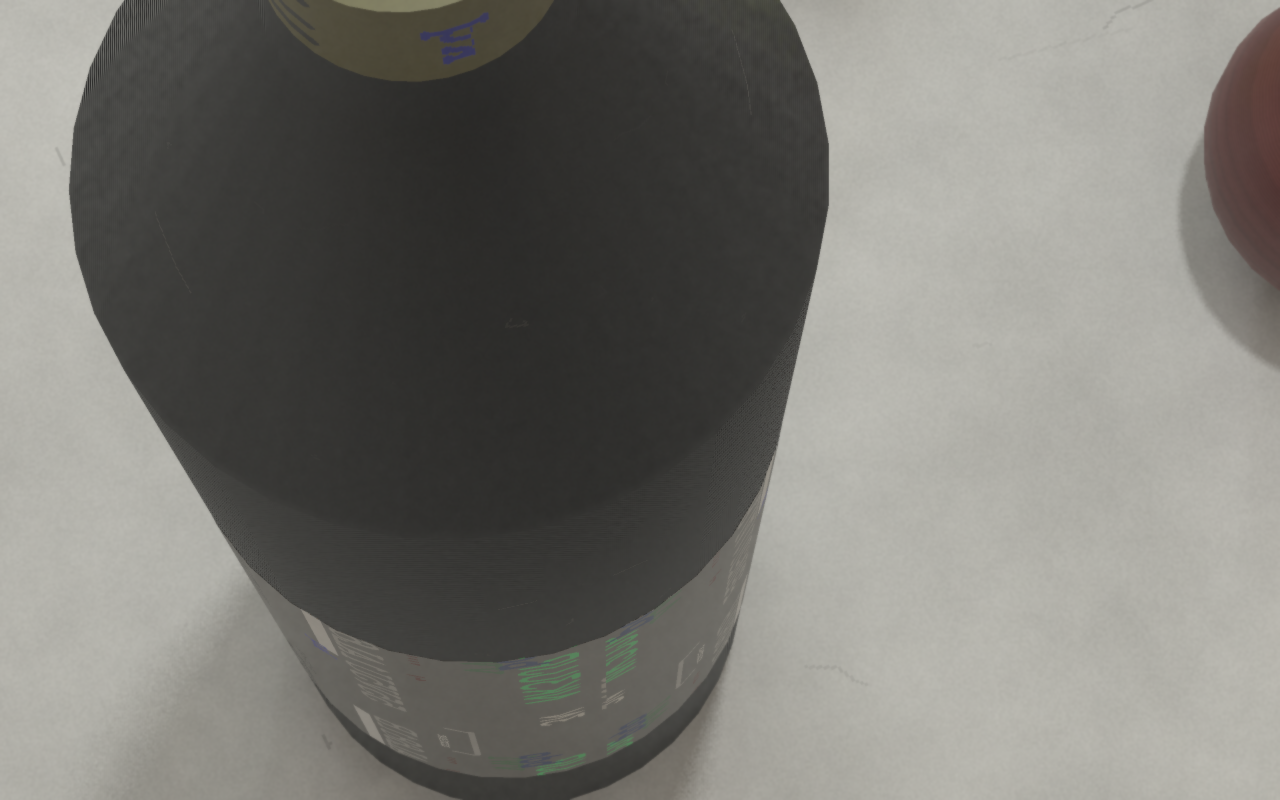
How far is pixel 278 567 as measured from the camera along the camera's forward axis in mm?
360

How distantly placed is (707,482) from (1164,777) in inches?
9.06

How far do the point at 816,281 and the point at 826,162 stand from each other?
0.242m

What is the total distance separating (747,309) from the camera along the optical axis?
30.8cm

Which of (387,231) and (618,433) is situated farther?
(618,433)

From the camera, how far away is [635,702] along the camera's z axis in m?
0.454

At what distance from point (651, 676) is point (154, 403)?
0.145 metres

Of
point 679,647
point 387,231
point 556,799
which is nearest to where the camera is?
point 387,231

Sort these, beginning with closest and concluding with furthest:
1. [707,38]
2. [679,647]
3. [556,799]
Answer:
1. [707,38]
2. [679,647]
3. [556,799]

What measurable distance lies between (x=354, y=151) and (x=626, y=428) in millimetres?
51

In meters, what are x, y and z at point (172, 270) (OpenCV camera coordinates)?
(-0.050, -0.014, 0.298)

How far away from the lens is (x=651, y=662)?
1.399 ft

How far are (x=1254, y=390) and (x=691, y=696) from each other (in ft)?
0.453

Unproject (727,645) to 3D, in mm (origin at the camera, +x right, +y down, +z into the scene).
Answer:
(16, 45, 513)

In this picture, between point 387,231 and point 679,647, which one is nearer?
point 387,231

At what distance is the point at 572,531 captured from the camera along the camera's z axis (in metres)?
0.317

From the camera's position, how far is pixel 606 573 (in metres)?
0.346

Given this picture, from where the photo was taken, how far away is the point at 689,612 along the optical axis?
16.18 inches

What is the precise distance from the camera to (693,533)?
0.358 meters

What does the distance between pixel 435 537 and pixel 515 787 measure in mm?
206

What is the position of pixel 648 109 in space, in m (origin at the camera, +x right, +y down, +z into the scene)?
(0.001, -0.030, 0.283)

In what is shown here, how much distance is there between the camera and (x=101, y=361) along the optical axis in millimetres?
556
